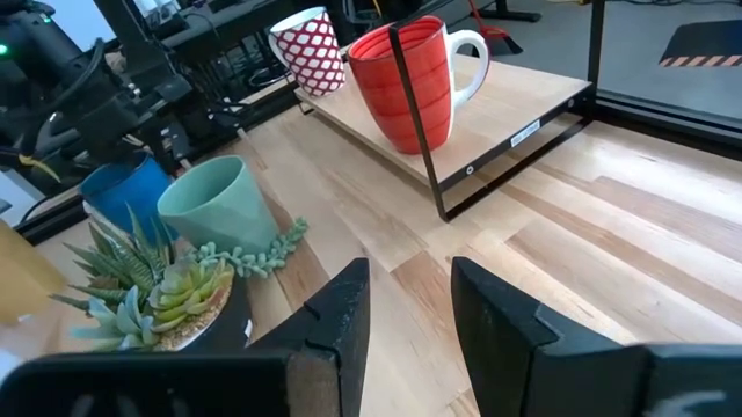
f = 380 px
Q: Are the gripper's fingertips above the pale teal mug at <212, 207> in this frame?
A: No.
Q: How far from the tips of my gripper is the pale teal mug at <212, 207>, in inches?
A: 10.3 in.
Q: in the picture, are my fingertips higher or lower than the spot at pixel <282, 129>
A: Lower.
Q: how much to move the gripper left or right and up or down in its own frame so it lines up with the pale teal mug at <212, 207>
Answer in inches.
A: Left: 6.0 in, down: 2.2 in.
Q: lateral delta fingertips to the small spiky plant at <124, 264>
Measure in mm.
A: Left: 198 mm.
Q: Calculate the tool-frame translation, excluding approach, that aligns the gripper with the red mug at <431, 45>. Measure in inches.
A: Right: 1.2 in, up: 2.9 in.
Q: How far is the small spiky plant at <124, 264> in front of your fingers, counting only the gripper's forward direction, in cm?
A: 14.7 cm.
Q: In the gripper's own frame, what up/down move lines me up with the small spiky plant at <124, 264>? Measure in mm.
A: Down: 79 mm.
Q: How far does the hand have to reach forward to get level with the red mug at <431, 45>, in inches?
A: 8.9 in.
